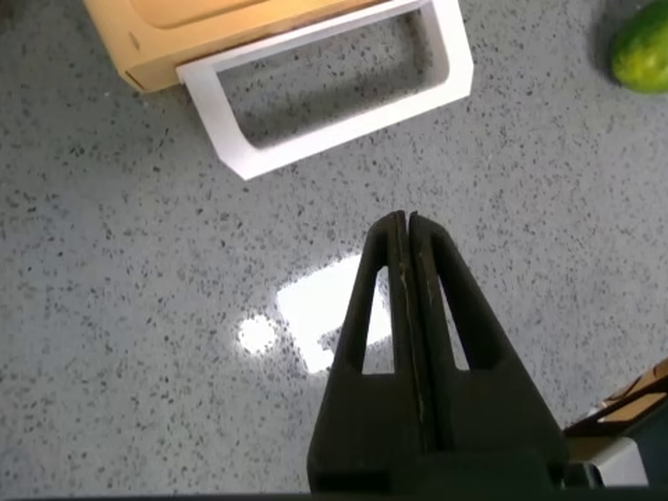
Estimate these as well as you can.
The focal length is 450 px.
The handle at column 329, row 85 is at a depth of 10in.
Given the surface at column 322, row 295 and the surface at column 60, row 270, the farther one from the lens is the surface at column 322, row 295.
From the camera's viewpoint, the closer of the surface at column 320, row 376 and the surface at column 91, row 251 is the surface at column 91, row 251.
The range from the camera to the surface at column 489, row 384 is 3in.
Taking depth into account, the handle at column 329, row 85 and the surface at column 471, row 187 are 5in apart.
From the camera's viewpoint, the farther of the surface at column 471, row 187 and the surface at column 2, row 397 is the surface at column 471, row 187.
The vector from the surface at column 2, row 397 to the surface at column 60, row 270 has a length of 3in.
